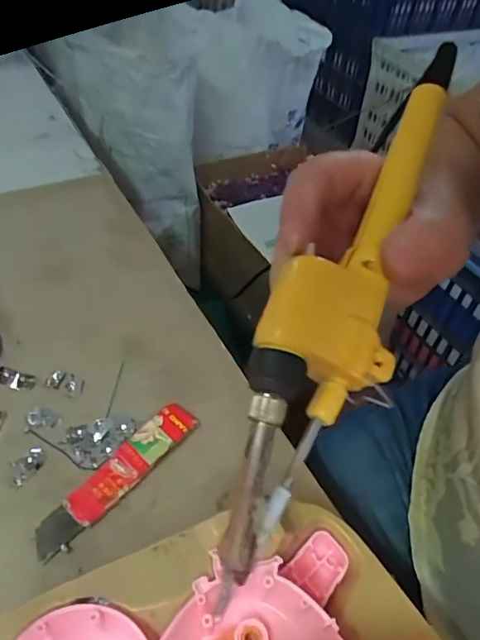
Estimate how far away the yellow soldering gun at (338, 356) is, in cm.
18.2
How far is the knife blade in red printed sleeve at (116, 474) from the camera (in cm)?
28.0
